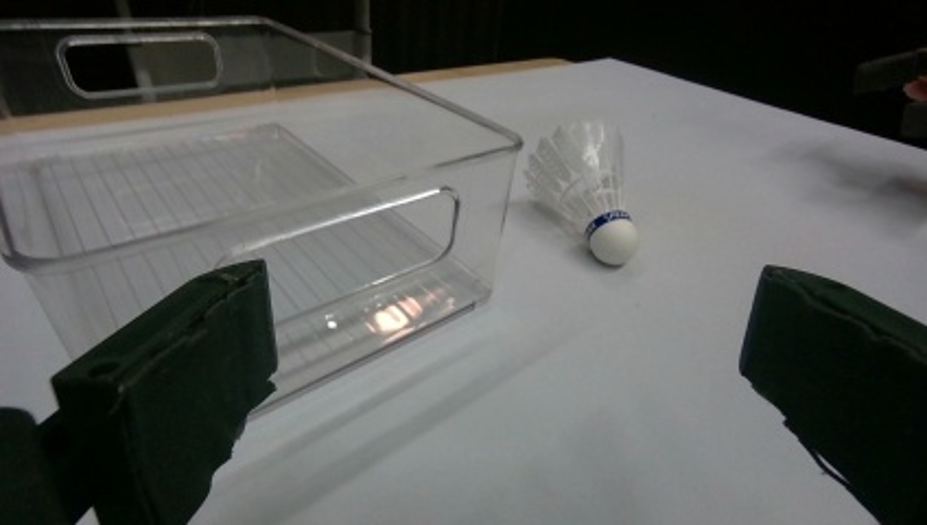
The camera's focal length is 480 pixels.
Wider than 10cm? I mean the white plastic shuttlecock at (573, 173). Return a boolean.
false

